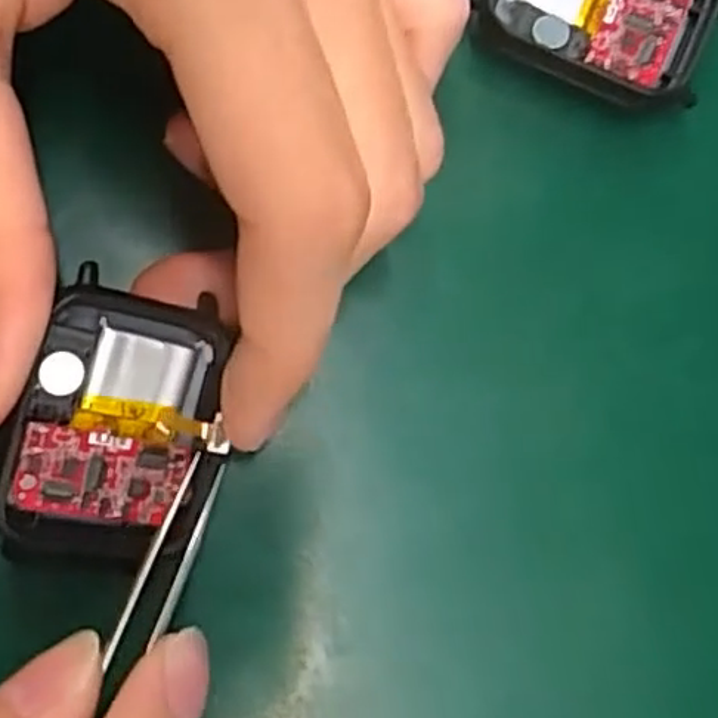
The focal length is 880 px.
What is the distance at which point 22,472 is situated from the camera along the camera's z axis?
0.139 metres

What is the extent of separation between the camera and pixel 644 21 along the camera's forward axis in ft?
0.592

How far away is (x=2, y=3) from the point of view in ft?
0.397

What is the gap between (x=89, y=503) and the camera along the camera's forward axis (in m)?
0.146

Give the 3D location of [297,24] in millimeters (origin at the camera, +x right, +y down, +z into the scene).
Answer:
(-8, -43, 109)

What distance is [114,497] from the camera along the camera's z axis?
14.8 cm

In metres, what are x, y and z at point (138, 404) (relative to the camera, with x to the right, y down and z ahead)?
(-0.038, 0.007, 0.147)

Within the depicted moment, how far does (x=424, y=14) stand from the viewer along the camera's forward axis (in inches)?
6.25

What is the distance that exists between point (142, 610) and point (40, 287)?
2.05 inches

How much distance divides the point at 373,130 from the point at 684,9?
0.088m

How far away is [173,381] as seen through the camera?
0.491ft

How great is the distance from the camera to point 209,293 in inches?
6.01

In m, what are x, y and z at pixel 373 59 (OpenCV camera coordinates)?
(0.002, -0.045, 0.130)

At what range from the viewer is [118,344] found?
0.142m

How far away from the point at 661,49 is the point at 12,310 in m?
0.135
